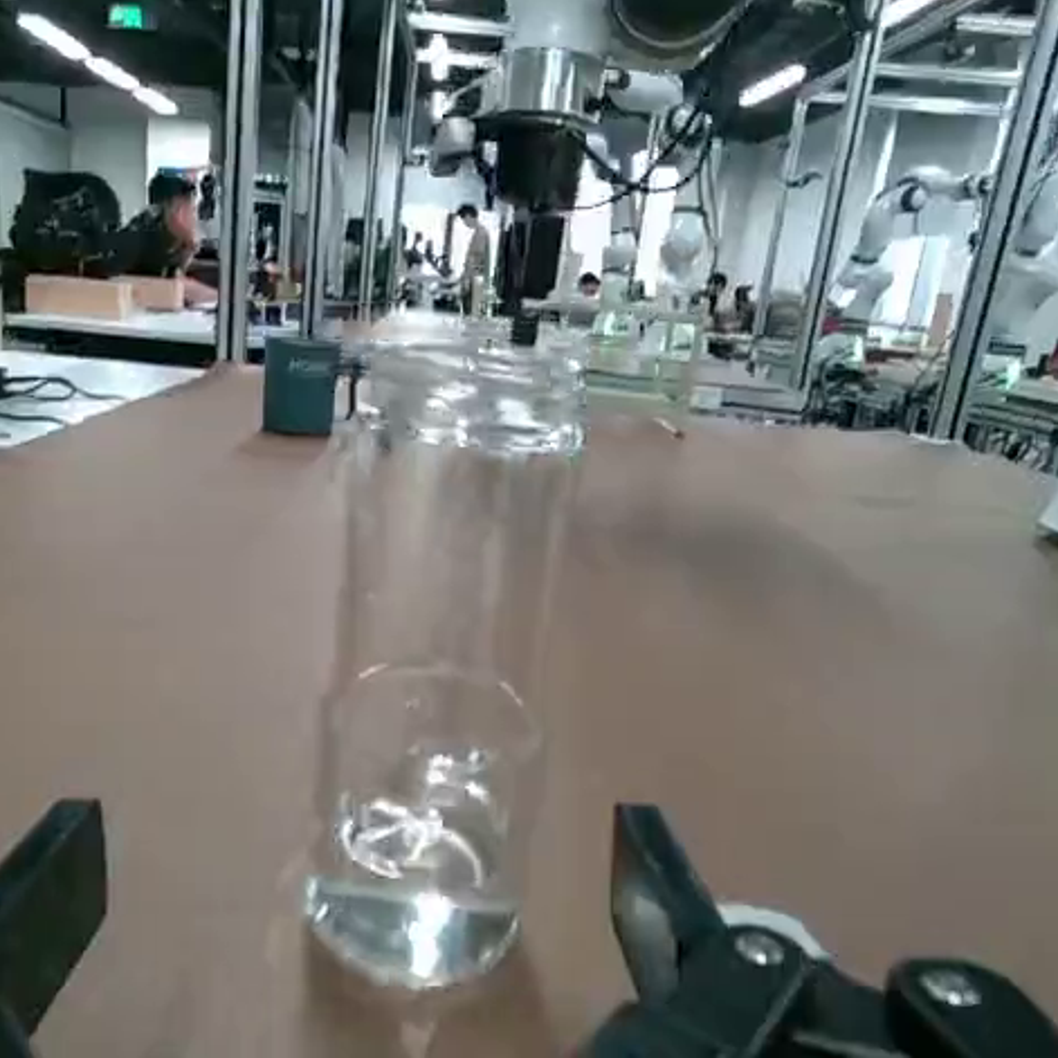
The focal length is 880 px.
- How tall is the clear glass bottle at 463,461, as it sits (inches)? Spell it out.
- six inches
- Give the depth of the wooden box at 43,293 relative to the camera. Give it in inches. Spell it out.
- ninety inches
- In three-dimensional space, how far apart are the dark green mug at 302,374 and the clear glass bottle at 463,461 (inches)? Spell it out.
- thirty inches
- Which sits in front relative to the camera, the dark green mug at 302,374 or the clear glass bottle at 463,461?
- the clear glass bottle
